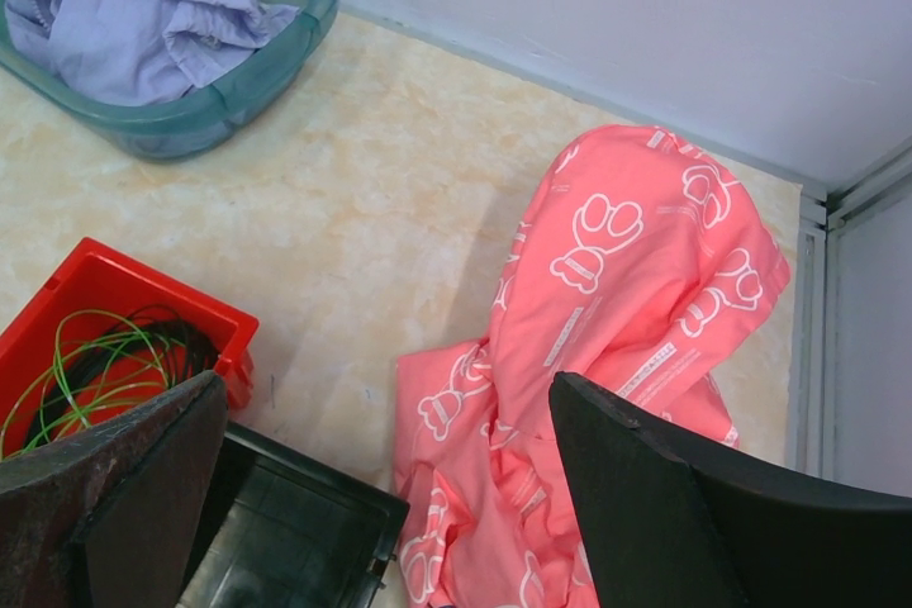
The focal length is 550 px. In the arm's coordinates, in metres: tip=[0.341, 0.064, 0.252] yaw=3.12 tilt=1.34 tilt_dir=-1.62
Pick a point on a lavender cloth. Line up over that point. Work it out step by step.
Lavender cloth: pixel (131, 51)
Spot straight below the gripper: (355, 480)
Error right in the image ≈ -0.184 m
Error up in the image ≈ 0.308 m
Image right, in the arm's axes = (cos(yaw), sin(yaw)) = (cos(3.12), sin(3.12)) = (-1.000, 0.022)
Image up, in the arm's axes = (-sin(yaw), cos(yaw)) = (-0.022, -1.000)
Move = error right × image right + error up × image up = -0.184 × (-1.000, 0.022) + 0.308 × (-0.022, -1.000) = (0.177, -0.312) m
New position = tip + move = (0.341, 0.064) + (0.177, -0.312) = (0.518, -0.248) m
Length of the move = √(0.177² + (-0.312)²) = 0.359 m
Lined up to begin with (within 0.02 m)? 0.359 ≥ 0.02, so no
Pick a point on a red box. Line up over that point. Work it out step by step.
Red box: pixel (101, 279)
Spot straight below the gripper: (355, 480)
Error right in the image ≈ -0.161 m
Error up in the image ≈ 0.118 m
Image right, in the arm's axes = (cos(yaw), sin(yaw)) = (cos(3.12), sin(3.12)) = (-1.000, 0.022)
Image up, in the arm's axes = (-sin(yaw), cos(yaw)) = (-0.022, -1.000)
Move = error right × image right + error up × image up = -0.161 × (-1.000, 0.022) + 0.118 × (-0.022, -1.000) = (0.158, -0.122) m
New position = tip + move = (0.341, 0.064) + (0.158, -0.122) = (0.499, -0.058) m
Length of the move = √(0.158² + (-0.122)²) = 0.200 m
Lined up to begin with (within 0.02 m)? 0.200 ≥ 0.02, so no
